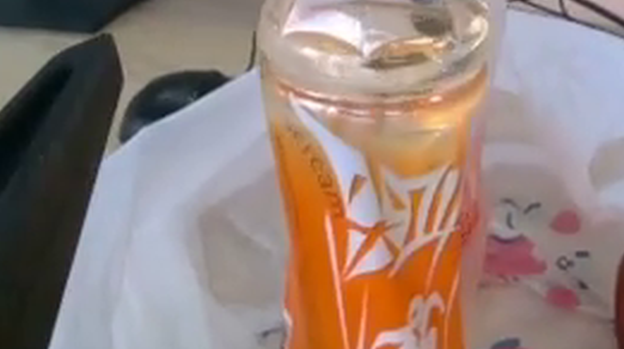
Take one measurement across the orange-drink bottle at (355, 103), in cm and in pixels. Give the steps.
Real span ≈ 6.5 cm
Edges: (265, 95), (481, 116)
Apparent span = √((481 - 265)² + (116 - 95)²) = 217 px
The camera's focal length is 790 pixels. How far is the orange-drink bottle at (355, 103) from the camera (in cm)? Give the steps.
Distance = focal length · real span / apparent span = 790 · 6.5 / 217 = 23.7 cm
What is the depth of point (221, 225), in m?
0.422
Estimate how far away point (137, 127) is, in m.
0.518
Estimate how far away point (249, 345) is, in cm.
35.8
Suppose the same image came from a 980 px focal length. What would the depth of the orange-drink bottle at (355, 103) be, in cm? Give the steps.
Distance = focal length · real span / apparent span = 980 · 6.5 / 217 = 29.4 cm
